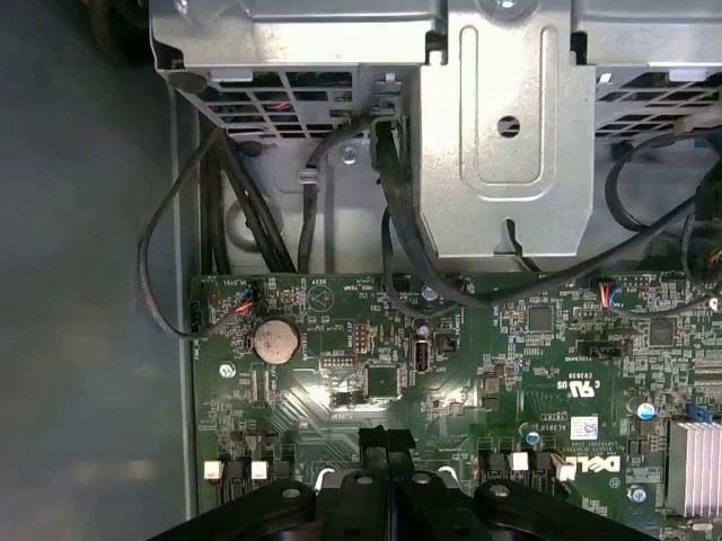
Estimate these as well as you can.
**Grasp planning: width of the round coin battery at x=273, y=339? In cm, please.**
Best guess: 2.2 cm.

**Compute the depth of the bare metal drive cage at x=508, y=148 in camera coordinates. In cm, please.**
Approximately 12.3 cm.

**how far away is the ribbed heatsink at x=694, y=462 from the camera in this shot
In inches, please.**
Somewhere near 8.1 in.

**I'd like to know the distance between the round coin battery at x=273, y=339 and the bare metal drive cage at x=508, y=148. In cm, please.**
It comes to 13.1 cm.

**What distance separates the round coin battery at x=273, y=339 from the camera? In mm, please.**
Roughly 203 mm.

